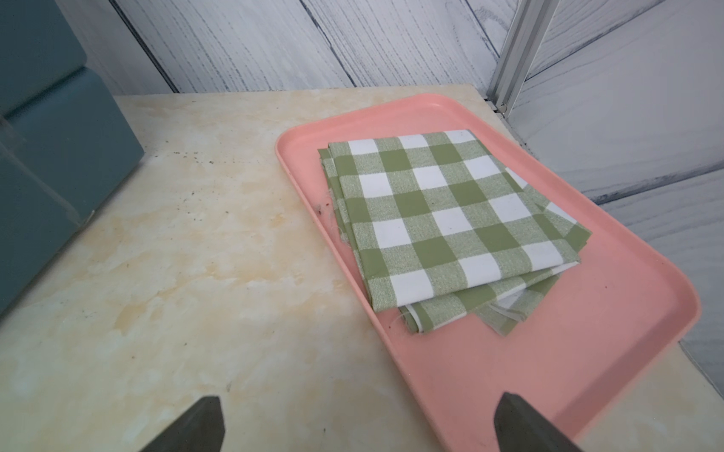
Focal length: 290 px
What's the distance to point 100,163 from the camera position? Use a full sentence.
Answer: From the lens, point 100,163 is about 23 cm away.
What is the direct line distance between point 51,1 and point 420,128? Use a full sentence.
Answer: Taking depth into account, point 51,1 and point 420,128 are 30 cm apart.
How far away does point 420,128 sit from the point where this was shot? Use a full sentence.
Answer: Point 420,128 sits 33 cm from the camera.
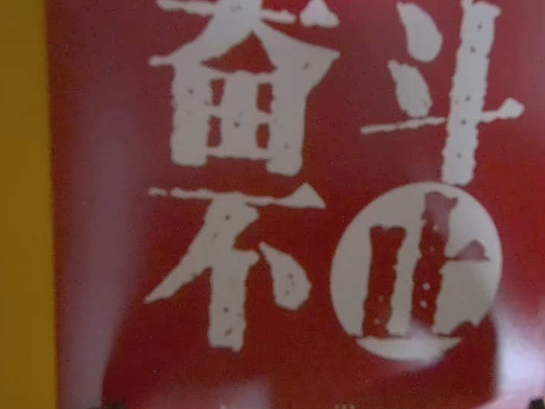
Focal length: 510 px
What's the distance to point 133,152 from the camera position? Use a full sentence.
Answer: From the lens, point 133,152 is about 9 cm away.
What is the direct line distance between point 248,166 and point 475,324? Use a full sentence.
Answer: Taking depth into account, point 248,166 and point 475,324 are 5 cm apart.
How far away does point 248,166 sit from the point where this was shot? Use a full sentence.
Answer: Point 248,166 sits 9 cm from the camera.
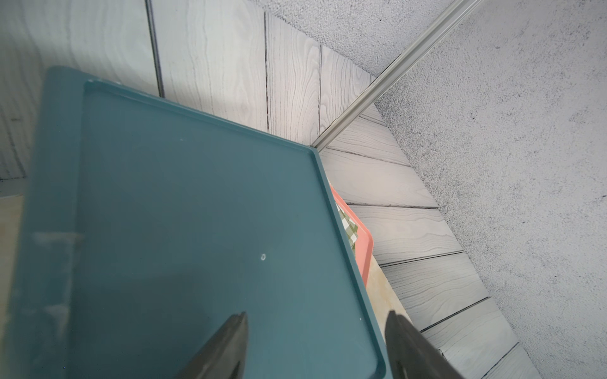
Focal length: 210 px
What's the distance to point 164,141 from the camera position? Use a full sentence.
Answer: From the lens, point 164,141 is about 12 cm away.
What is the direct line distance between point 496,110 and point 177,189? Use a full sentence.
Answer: Taking depth into account, point 496,110 and point 177,189 are 60 cm apart.
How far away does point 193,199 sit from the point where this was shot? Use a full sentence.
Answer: Point 193,199 sits 12 cm from the camera.
